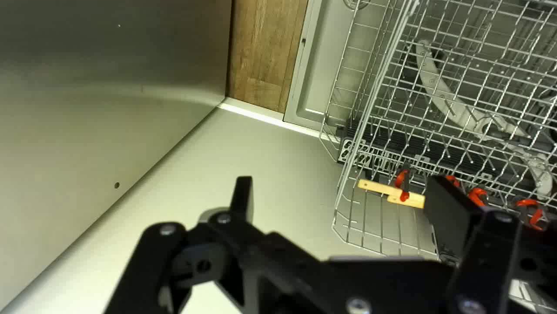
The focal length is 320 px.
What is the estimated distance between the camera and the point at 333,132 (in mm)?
1128

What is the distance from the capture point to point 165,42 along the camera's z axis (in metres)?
0.77

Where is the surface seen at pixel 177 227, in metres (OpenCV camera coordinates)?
(-0.035, 0.024, 0.109)

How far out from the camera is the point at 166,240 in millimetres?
102

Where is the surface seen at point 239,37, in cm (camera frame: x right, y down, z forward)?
(-15.7, -45.7, 121.0)

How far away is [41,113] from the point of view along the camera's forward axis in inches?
18.92

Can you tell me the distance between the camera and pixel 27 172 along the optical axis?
485 millimetres

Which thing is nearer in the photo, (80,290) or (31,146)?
(31,146)

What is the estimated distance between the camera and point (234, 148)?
43.08 inches

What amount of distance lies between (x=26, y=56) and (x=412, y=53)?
0.63 metres

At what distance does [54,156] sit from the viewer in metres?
0.53

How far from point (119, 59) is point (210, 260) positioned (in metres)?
0.63

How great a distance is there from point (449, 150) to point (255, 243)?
72.7 cm

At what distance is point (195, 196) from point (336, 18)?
0.65m

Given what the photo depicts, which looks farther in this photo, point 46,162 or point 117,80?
point 117,80

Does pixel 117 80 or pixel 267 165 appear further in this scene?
pixel 267 165

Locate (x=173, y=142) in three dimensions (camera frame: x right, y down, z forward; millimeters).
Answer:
(-325, -47, 966)

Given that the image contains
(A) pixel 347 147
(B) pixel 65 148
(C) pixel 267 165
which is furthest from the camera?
(C) pixel 267 165

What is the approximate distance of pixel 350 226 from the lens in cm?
73.9

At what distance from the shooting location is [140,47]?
0.68 metres

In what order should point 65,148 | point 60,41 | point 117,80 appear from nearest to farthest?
point 60,41, point 65,148, point 117,80

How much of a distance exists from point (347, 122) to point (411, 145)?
0.31m

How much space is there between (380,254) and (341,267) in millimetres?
650
